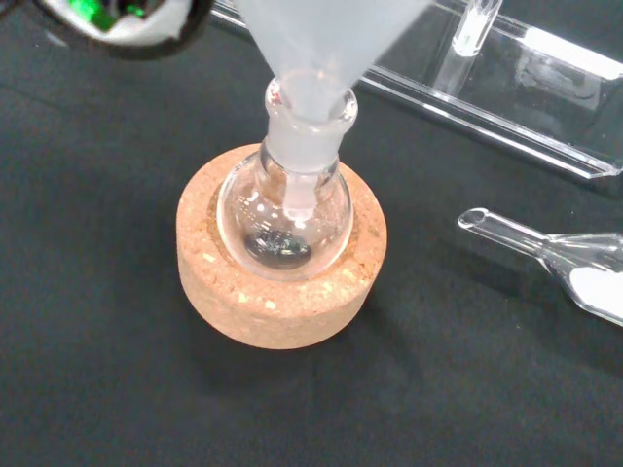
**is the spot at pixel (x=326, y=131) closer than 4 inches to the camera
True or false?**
false

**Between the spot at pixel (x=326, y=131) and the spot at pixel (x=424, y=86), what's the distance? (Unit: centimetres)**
approximately 16.5 centimetres

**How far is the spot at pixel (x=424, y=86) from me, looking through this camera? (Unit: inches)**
approximately 12.5 inches

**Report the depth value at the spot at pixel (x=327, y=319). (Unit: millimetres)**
approximately 210 millimetres

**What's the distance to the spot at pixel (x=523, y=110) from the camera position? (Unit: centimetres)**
approximately 31.9 centimetres

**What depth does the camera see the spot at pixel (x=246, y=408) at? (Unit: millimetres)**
approximately 206 millimetres

